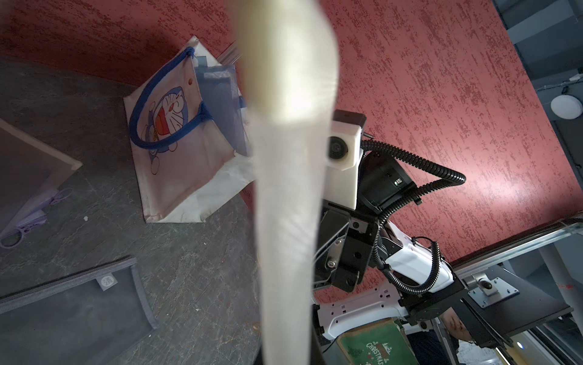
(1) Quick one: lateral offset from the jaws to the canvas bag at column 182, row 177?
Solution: left by 8.1 in
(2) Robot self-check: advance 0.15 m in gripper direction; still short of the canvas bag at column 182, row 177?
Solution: yep
